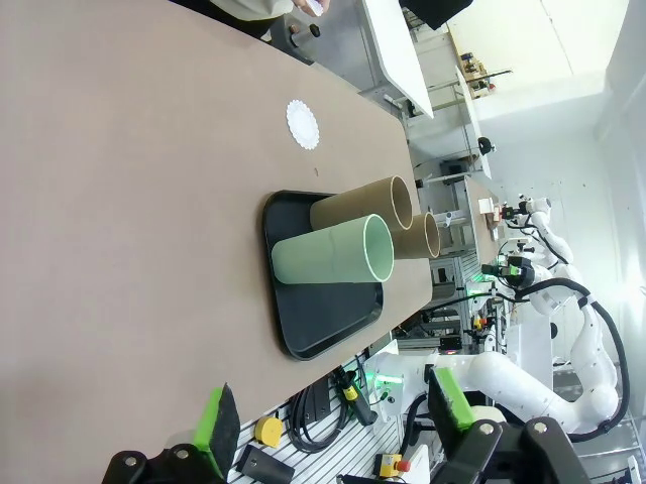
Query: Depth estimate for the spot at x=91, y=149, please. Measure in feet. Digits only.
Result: 1
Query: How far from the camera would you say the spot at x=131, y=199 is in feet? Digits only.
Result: 1
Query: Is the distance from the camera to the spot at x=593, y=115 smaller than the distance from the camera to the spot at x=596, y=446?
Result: no
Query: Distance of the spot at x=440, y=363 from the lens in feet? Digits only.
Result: 3
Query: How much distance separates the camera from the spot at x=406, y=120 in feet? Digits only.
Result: 13
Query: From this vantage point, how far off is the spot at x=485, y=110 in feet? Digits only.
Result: 12
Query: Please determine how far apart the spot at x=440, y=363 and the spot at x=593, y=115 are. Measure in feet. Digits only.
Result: 14
